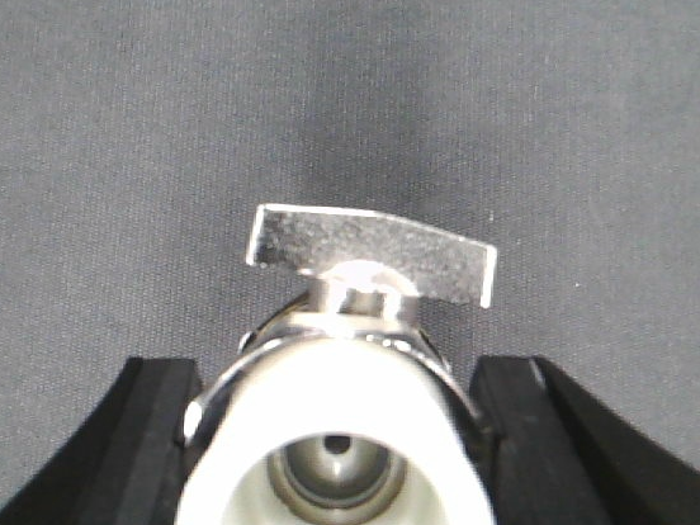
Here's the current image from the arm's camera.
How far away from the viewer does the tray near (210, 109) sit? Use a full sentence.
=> I can't find the tray in this picture.
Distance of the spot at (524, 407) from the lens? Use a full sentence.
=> The distance between the lens and the spot at (524, 407) is 3.9 inches.
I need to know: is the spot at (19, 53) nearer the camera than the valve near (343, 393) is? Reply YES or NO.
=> NO
